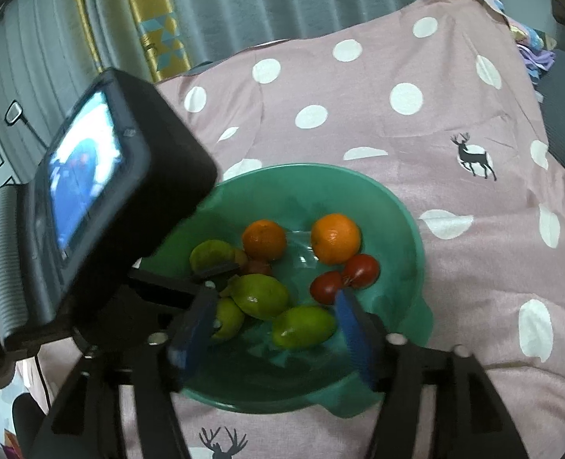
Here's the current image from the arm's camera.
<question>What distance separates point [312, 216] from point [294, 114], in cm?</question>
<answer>33.3 centimeters</answer>
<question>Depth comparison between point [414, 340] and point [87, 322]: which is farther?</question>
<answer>point [414, 340]</answer>
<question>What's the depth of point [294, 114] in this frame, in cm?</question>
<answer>47.5 centimeters</answer>
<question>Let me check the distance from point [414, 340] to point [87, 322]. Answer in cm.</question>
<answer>14.4 centimeters</answer>
